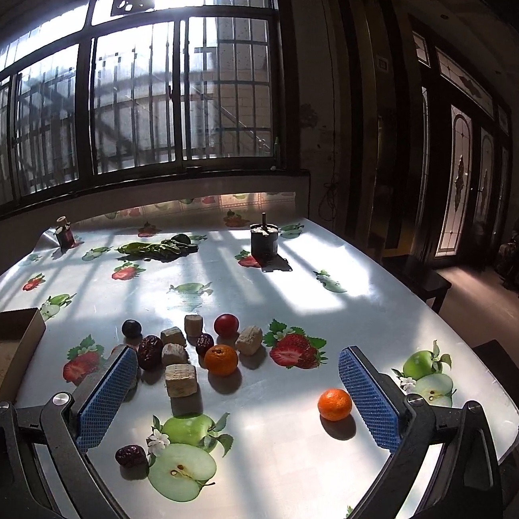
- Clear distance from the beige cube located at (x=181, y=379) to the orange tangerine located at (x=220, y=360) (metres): 0.017
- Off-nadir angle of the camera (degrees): 65
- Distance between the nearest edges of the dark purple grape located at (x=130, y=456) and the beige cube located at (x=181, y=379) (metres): 0.062
